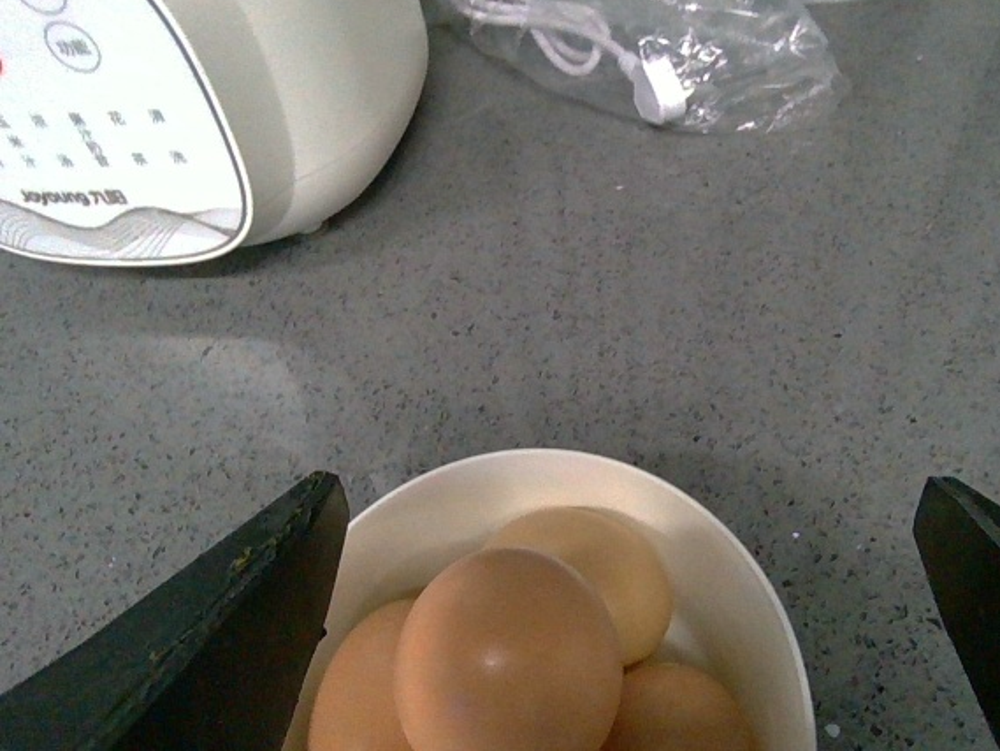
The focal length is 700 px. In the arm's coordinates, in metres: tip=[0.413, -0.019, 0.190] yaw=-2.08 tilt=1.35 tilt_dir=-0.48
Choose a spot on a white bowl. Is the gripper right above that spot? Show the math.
White bowl: pixel (731, 628)
Where the gripper would land: (638, 685)
Error right in the picture: about 0.022 m
Error up in the picture: about 0.014 m
Picture right, in the arm's axes = (cos(yaw), sin(yaw)) = (cos(-2.08), sin(-2.08)) = (-0.487, -0.873)
Picture up, in the arm's axes = (-sin(yaw), cos(yaw)) = (0.873, -0.487)
Move = error right * picture right + error up * picture up = 0.022 * (-0.487, -0.873) + 0.014 * (0.873, -0.487) = (0.002, -0.026) m
New position = tip + move = (0.413, -0.019) + (0.002, -0.026) = (0.415, -0.045) m
Length of the move = sqrt(0.002^2 + (-0.026)^2) = 0.026 m
Lined up (within 0.02 m)? 0.026 >= 0.02, so no
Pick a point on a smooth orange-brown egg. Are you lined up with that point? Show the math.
Smooth orange-brown egg: pixel (354, 707)
Where the gripper would land: (638, 685)
Error right in the picture: about -0.061 m
Error up in the picture: about -0.004 m
Picture right, in the arm's axes = (cos(yaw), sin(yaw)) = (cos(-2.08), sin(-2.08)) = (-0.487, -0.873)
Picture up, in the arm's axes = (-sin(yaw), cos(yaw)) = (0.873, -0.487)
Move = error right * picture right + error up * picture up = -0.061 * (-0.487, -0.873) + (-0.004) * (0.873, -0.487) = (0.026, 0.055) m
New position = tip + move = (0.413, -0.019) + (0.026, 0.055) = (0.439, 0.036) m
Length of the move = sqrt(0.026^2 + 0.055^2) = 0.061 m
Lined up (within 0.02 m)? 0.061 >= 0.02, so no
